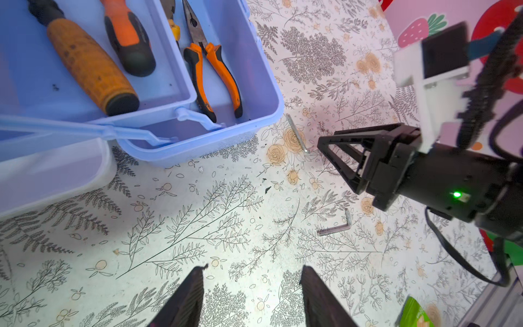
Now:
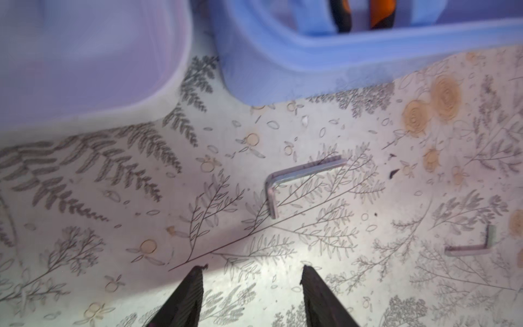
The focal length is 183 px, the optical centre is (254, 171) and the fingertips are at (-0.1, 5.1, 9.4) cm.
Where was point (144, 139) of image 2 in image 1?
[96, 199]
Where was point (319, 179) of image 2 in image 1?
[216, 202]
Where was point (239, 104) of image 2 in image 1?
[157, 168]
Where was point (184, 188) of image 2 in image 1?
[124, 223]
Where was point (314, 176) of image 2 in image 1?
[212, 201]
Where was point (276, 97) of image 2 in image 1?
[179, 160]
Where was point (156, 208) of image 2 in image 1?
[105, 239]
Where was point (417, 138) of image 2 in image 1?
[280, 166]
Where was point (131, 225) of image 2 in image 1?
[89, 252]
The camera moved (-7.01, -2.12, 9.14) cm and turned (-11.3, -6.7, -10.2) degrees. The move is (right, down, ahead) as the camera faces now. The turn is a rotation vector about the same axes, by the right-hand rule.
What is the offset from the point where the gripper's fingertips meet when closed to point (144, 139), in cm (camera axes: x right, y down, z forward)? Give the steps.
Same point in image 1: (96, 199)
Lens distortion: small
With the camera's turn undone = (96, 199) rotated by (11.3, 6.7, 10.2) degrees = (130, 138)
Shift in x = 130 - 144 = -14 px
Pixels from centre = 130 - 254 = -124 px
Depth = (focal length × move right - pixels from centre × move ahead) / shift = (183 × (-7.01) - (-124) × 9.14) / (-14) = (-1282.83 - (-1133.36)) / (-14) = -149.47 / (-14) = 10.7 cm
Right of the camera ≈ -6.4 cm
Down from the camera ≈ -1.7 cm
From the fingertips = (right, down, depth) - fingertips = (-6.4, -1.7, 10.7) - (-0.1, 5.1, 9.4) = (-6.3, -6.8, 1.3) cm
Would closing now pinch that exact spot? no
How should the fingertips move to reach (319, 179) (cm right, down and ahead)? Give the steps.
Same point in image 1: (216, 202)
Lens distortion: small
With the camera's turn undone = (216, 202) rotated by (11.3, 6.7, 10.2) degrees = (237, 160)
Shift in x = 237 - 319 = -82 px
Pixels from centre = 237 - 254 = -17 px
Depth = (focal length × move right - pixels from centre × move ahead) / shift = (183 × (-7.01) - (-17) × 9.14) / (-82) = (-1282.83 - (-155.38)) / (-82) = -1127.45 / (-82) = 13.7 cm
Right of the camera = (x - centre x) × depth / focal length = (319 - 254) × 13.7 / 183 = 4.9 cm
Down from the camera = (y - centre y) × depth / focal length = (179 - 171) × 13.7 / 183 = 0.6 cm
From the fingertips = (right, down, depth) - fingertips = (4.9, 0.6, 13.7) - (-0.1, 5.1, 9.4) = (5.0, -4.5, 4.3) cm
Would closing now pinch that exact spot? no
